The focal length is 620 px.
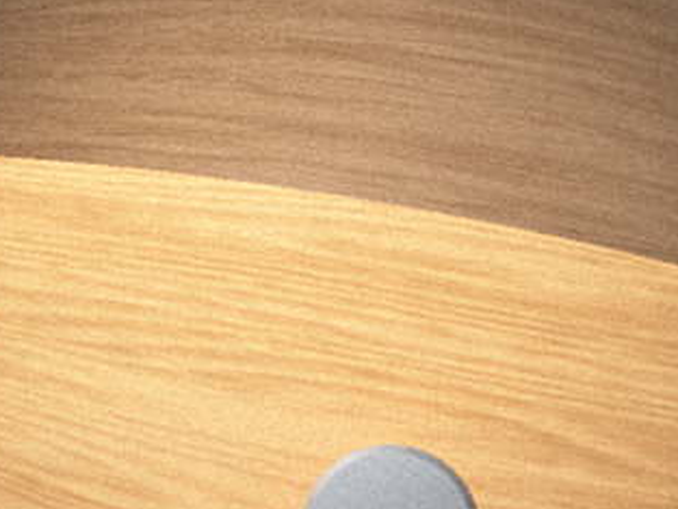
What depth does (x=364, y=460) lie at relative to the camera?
0.241 m

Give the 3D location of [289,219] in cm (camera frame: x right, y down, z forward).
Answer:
(-3.4, -2.4, 42.3)

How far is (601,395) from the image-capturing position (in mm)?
347

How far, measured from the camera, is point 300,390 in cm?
36.9

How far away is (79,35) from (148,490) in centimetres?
154.3

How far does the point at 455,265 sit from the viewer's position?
395 mm

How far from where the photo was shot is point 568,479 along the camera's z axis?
0.327m

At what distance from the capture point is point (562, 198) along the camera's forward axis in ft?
3.865

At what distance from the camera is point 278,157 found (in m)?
1.282

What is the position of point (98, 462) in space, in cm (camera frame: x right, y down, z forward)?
(-15.7, 12.6, 36.1)

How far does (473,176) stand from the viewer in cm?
121.7

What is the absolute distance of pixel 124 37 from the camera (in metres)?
1.520

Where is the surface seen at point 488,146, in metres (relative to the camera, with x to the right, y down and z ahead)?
(0.303, -0.229, 1.248)
